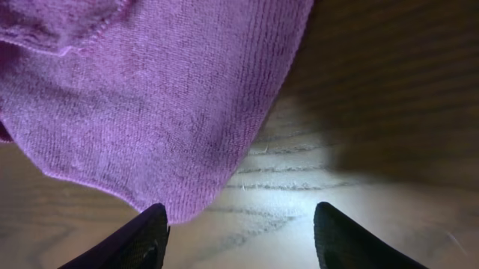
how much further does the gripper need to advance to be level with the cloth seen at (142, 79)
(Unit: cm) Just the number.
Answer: 5.7
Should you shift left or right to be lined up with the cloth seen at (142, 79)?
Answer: left
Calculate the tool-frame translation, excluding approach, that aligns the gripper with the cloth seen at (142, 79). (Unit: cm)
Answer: left by 5.0, then up by 4.4
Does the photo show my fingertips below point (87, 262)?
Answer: no
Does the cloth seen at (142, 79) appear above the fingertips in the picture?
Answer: yes
